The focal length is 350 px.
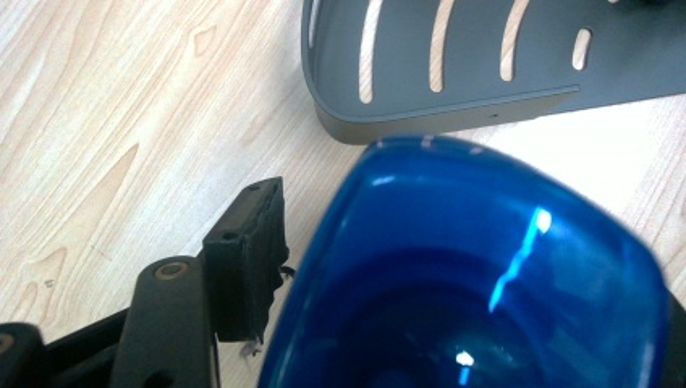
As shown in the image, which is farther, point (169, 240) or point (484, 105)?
point (169, 240)

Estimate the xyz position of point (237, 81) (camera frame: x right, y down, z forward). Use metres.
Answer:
(-0.062, -0.066, 0.206)

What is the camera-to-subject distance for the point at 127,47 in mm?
211

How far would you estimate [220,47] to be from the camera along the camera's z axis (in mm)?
208

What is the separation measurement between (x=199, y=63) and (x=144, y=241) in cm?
10.8

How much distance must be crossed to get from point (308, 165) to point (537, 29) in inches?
6.08

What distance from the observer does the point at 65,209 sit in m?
0.202

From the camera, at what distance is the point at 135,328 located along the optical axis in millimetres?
56

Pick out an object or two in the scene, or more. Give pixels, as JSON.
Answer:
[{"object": "blue cap", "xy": [486, 274]}]

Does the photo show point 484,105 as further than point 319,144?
No

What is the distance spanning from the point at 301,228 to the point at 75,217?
132mm

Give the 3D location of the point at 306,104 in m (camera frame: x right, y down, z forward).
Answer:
(-0.021, -0.052, 0.203)

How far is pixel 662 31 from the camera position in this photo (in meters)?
0.198

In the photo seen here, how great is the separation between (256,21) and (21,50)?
14.5cm

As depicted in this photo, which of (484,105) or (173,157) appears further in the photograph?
(173,157)

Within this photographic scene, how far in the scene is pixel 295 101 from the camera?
20.3 cm

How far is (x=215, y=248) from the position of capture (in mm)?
73

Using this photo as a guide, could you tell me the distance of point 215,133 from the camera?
0.666ft
